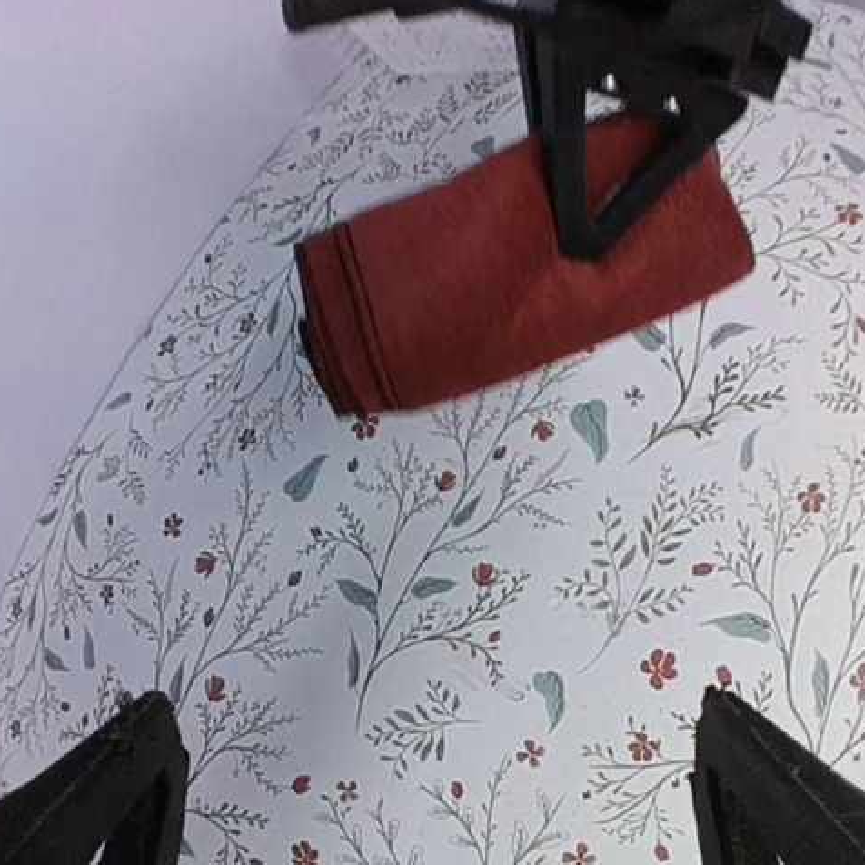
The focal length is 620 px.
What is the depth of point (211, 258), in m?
0.460
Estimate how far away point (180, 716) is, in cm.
30.7
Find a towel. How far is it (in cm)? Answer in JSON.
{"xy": [444, 293], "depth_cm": 18.2}
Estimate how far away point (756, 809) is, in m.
0.069
